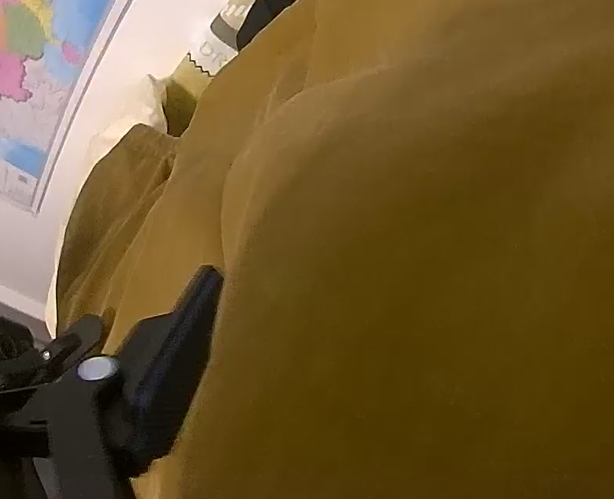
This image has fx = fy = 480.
With point x=93, y=3 set to zero depth, point x=29, y=257 sits at 67.8 cm.
Taking depth into account, point x=151, y=72 and point x=29, y=257 are 84.4 cm apart.
Measured in 3D, the distance from point x=93, y=3 to point x=35, y=69 is 17.5 cm.
The segment joining point x=87, y=77 and point x=117, y=83 has a length of 4.6 cm.
Along the camera's viewing axis, point x=35, y=69 is 56.8 cm out.
In terms of distance to the camera, between point x=12, y=314 and point x=151, y=72 the larger belongs to point x=12, y=314.
